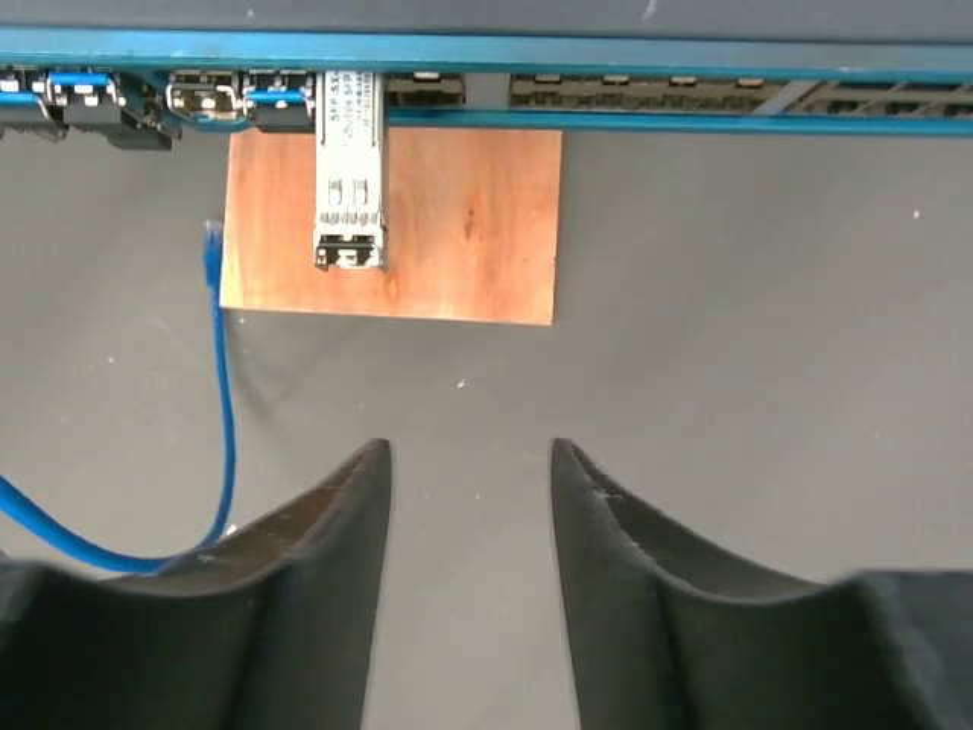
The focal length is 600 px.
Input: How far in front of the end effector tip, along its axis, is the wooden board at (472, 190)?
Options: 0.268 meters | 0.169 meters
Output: 0.268 meters
